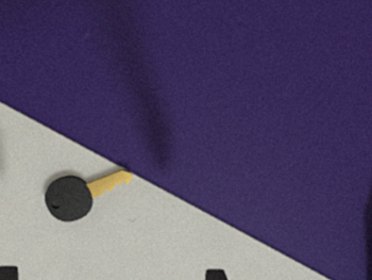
Comparing the point at (144, 28) and the point at (351, 211), the smaller distance from the camera belongs to the point at (144, 28).
The key located at (80, 194) is at a depth of 0.175m.
In terms of distance to the camera, between the point at (201, 183) and the point at (56, 44) the larger belongs to the point at (201, 183).
Relative to the camera, the point at (253, 132) sits at a depth of 0.187m.
The point at (156, 37) appears at a camera distance of 0.168m.
The camera's distance to the point at (52, 138) comes out to 0.169m.
